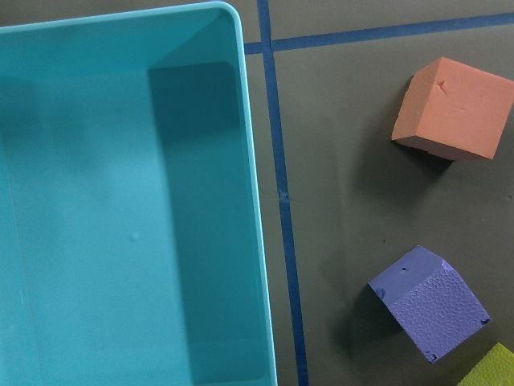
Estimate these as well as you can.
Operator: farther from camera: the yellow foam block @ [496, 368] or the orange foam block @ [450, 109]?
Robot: yellow foam block
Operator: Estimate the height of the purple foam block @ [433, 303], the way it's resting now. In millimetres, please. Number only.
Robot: 60
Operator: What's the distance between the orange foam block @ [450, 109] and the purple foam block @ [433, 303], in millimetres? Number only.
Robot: 152
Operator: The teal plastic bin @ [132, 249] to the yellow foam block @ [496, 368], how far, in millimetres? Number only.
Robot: 356
